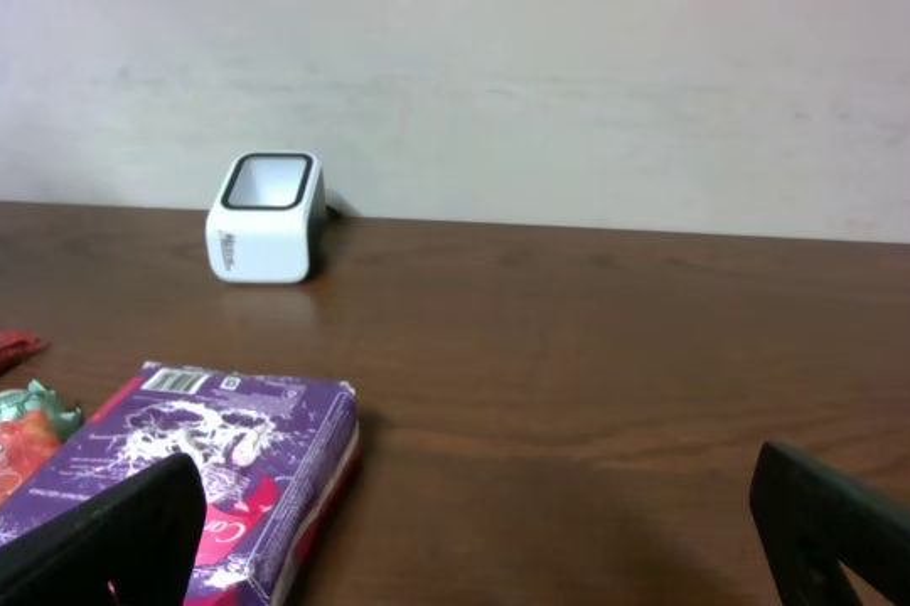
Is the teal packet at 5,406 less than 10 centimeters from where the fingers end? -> no
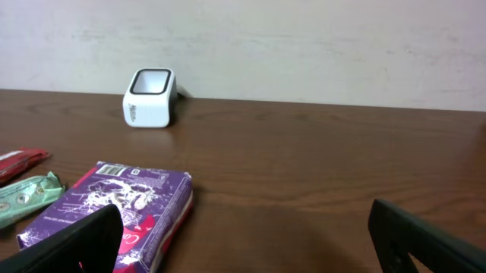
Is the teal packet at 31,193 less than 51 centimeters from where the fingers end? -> yes
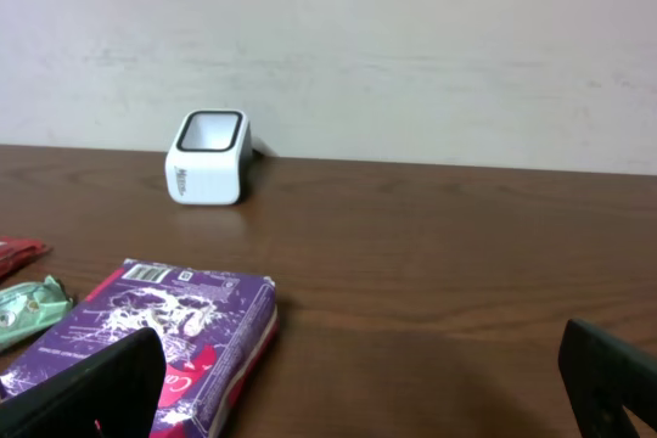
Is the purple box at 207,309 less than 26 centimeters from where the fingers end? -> yes
